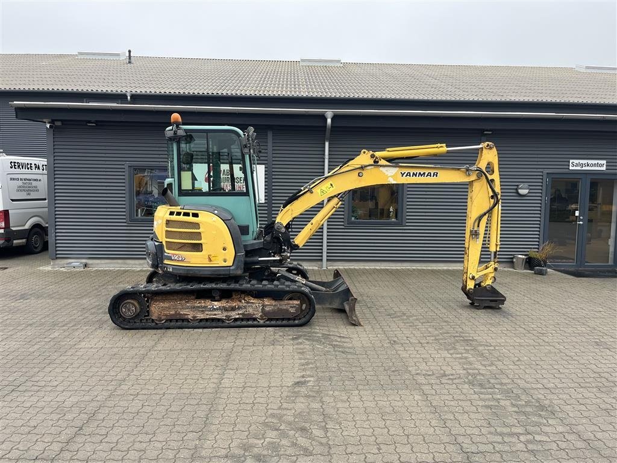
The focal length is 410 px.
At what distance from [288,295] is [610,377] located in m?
3.91

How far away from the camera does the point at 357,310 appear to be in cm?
670

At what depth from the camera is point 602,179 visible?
1024 cm

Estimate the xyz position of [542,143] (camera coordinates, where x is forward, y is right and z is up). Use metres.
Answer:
(10.06, 5.73, 2.14)

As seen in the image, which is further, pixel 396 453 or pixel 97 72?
pixel 97 72

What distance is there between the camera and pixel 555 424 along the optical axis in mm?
3572

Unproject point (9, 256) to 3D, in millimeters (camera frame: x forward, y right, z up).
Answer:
(11422, -8306, -694)

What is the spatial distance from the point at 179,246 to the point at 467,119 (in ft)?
23.0

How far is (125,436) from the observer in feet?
10.9

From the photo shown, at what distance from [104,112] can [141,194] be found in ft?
6.47

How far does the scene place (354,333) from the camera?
18.6 feet

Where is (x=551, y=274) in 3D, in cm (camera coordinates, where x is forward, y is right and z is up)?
(966, 569, -100)

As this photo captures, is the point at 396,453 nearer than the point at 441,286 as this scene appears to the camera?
Yes

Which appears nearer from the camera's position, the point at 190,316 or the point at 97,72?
the point at 190,316

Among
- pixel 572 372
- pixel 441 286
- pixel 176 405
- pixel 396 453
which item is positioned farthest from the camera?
pixel 441 286

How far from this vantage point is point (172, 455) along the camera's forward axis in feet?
10.1

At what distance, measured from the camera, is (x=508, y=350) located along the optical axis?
516 centimetres

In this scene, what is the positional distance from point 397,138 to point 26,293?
27.6 feet

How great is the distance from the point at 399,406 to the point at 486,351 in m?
1.92

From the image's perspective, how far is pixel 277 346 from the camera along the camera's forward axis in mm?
5184

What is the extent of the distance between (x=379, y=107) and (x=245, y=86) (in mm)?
3870

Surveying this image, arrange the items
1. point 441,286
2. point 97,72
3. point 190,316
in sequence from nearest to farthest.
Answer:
point 190,316
point 441,286
point 97,72

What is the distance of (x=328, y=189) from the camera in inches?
253
